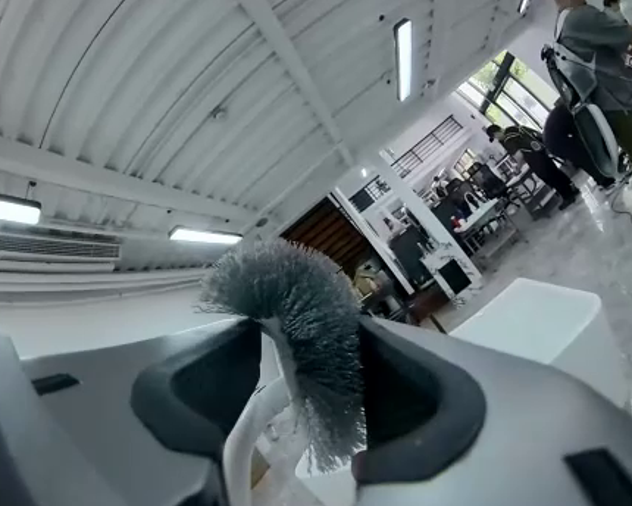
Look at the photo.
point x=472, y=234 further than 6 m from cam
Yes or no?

no

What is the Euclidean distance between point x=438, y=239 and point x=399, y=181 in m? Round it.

1.0

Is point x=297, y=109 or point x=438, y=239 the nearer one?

point x=297, y=109

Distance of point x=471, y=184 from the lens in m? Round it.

3.1

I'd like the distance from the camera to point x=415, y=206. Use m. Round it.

3.1

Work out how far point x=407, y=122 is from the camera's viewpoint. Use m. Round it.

3.1

